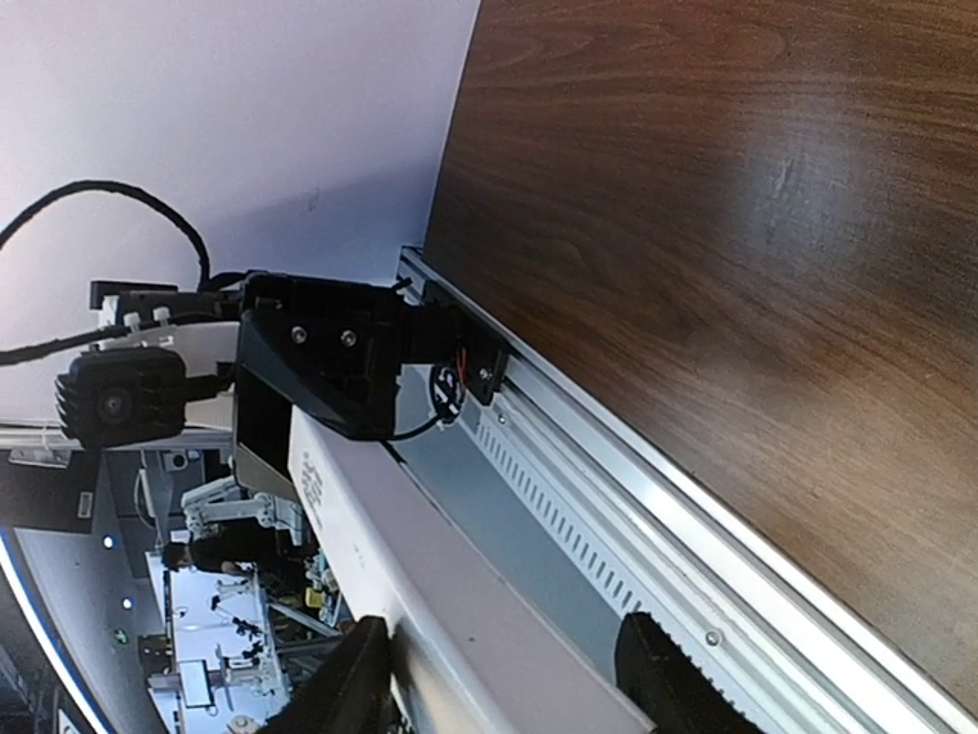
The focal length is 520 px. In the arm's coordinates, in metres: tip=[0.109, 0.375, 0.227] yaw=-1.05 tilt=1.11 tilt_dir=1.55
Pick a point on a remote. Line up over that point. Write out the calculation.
Remote: at (443, 581)
Where the gripper would land: (504, 640)
Error right in the picture ~ -0.006 m
Error up in the picture ~ 0.012 m
Picture right, in the arm's axes = (cos(yaw), sin(yaw)) = (cos(-1.05), sin(-1.05)) = (0.498, -0.867)
Picture up, in the arm's axes = (-sin(yaw), cos(yaw)) = (0.867, 0.498)
Move = error right * picture right + error up * picture up = -0.006 * (0.498, -0.867) + 0.012 * (0.867, 0.498) = (0.007, 0.011) m
Target = tip + move = (0.109, 0.375) + (0.007, 0.011) = (0.116, 0.386) m
Distance to move = sqrt(0.007**2 + 0.011**2) = 0.013 m
Already lined up (within 0.02 m)? 0.013 < 0.02, so yes
